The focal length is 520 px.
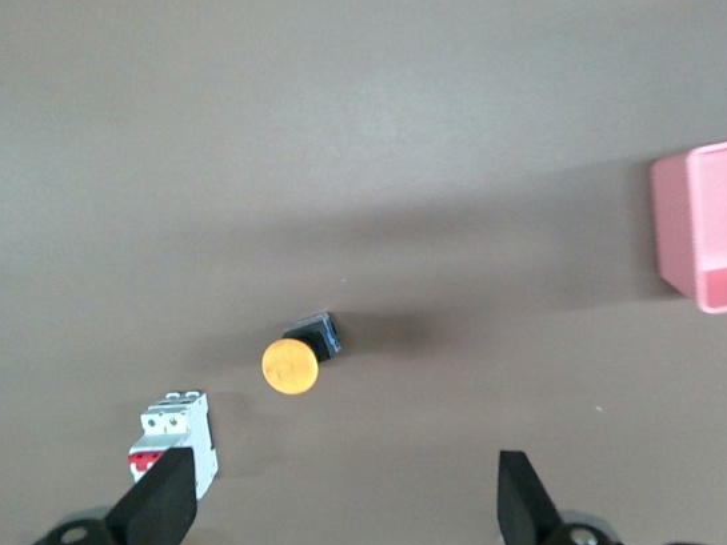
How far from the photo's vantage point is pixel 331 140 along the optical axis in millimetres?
399

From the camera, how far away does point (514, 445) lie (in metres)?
0.432

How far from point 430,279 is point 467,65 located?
0.538 feet

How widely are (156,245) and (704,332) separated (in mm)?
450

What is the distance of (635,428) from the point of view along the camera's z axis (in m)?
0.420

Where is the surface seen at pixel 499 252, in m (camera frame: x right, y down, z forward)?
(0.108, -0.016, 0.404)

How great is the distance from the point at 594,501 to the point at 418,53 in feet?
1.309

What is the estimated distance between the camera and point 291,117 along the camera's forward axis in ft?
1.308

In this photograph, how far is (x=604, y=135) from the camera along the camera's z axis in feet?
1.253

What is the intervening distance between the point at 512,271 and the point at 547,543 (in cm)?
31.7

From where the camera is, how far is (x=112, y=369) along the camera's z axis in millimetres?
448

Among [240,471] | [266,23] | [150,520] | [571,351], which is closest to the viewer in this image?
[150,520]

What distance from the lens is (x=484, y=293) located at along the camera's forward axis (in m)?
0.411

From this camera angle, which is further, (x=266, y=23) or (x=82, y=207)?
(x=82, y=207)

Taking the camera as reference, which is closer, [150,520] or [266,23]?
[150,520]

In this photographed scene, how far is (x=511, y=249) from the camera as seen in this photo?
1.321 ft

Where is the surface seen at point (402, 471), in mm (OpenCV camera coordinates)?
(34, 172, 444)

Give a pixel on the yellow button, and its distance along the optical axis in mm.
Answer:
(290, 364), 353 mm
